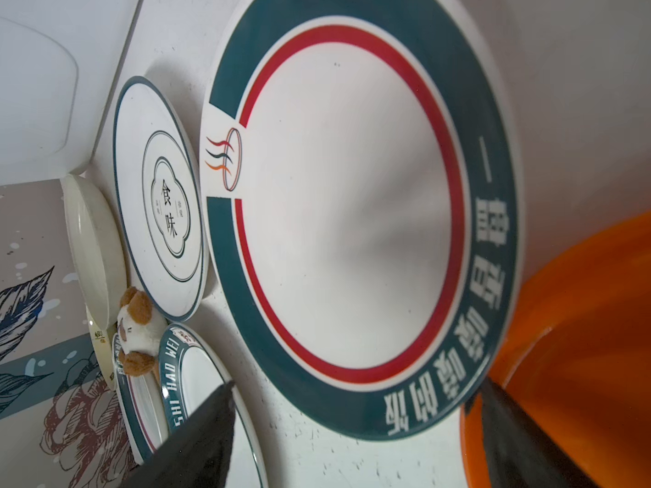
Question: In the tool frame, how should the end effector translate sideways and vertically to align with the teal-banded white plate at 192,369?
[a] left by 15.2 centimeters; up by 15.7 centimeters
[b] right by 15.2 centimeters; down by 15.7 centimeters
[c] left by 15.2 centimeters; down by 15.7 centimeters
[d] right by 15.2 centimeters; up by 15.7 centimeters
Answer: c

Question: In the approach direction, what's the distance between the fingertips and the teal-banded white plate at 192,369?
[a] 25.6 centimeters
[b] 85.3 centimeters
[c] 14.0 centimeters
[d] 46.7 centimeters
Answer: c

